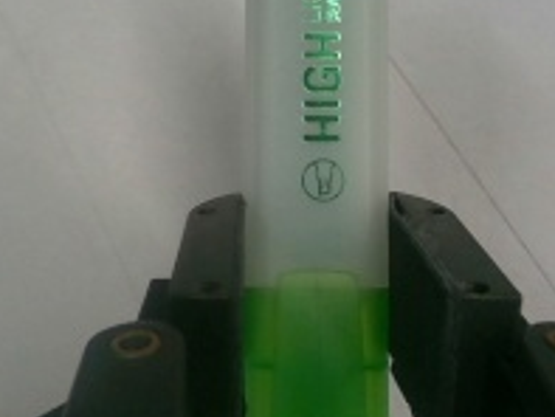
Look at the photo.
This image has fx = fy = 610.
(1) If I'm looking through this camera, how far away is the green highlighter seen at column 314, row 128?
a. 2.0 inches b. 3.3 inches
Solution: b
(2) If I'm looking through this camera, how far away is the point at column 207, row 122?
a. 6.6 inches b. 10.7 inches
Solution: a
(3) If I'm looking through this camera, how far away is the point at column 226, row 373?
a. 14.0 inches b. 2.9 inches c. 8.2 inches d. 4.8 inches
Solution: b
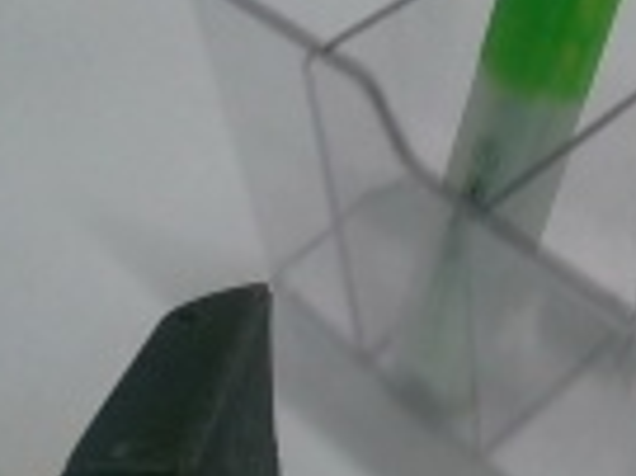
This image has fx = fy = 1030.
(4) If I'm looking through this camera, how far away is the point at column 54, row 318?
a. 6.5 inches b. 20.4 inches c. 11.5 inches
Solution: c
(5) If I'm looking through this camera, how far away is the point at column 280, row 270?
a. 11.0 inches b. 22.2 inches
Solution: a
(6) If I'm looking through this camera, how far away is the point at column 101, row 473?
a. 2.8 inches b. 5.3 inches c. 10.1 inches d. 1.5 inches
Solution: a
